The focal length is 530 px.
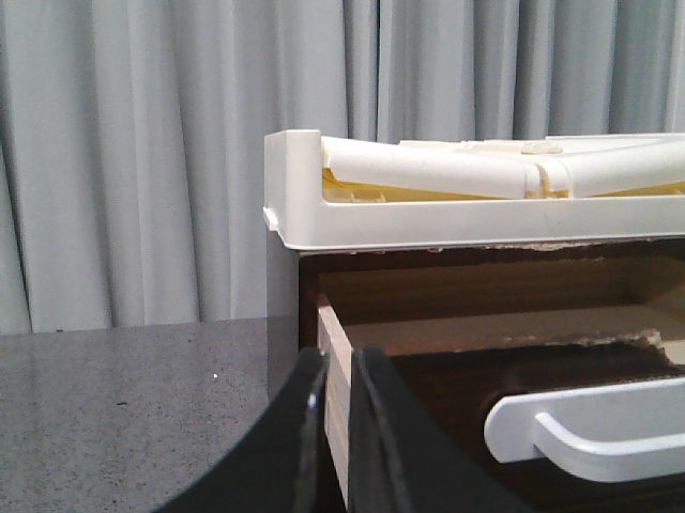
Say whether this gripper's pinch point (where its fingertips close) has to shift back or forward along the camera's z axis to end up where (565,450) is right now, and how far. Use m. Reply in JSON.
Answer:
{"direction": "forward", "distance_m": 0.085}

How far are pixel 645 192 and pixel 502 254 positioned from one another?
114mm

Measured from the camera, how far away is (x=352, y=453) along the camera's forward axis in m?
0.11

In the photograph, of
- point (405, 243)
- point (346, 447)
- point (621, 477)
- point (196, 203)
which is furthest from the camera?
point (196, 203)

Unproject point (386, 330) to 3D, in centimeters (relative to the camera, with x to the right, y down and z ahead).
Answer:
(3.4, 7.3, 40.5)

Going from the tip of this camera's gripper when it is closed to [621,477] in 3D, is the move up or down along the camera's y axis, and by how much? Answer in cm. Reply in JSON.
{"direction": "down", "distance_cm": 5.6}

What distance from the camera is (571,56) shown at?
954mm

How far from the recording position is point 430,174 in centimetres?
32.1

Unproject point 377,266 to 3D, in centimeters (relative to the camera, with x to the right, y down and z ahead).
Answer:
(2.0, 1.9, 31.3)

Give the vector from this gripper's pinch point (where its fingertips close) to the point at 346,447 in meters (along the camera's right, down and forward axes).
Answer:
(0.002, 0.061, 0.117)

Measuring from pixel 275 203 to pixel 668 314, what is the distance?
1.097 feet

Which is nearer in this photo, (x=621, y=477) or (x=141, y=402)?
(x=621, y=477)

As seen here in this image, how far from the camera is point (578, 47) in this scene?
0.95m

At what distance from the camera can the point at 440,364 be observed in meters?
0.21

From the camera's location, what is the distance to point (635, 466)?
195mm

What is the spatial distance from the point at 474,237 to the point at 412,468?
0.895ft

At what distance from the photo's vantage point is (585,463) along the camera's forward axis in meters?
0.20

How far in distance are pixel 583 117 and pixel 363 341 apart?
78.2 cm

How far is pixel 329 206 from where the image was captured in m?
0.31

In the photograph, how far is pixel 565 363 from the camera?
22.1cm

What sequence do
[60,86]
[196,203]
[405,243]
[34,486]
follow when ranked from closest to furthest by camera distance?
[405,243] < [34,486] < [60,86] < [196,203]

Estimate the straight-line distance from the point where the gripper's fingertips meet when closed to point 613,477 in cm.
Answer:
13.8

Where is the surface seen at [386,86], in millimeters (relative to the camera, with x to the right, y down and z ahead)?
(68, -232, 819)

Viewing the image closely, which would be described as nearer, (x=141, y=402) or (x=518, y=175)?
(x=518, y=175)

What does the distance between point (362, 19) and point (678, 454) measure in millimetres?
735

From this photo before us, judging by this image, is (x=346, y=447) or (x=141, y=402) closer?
(x=346, y=447)

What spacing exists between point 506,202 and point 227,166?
1.801 feet
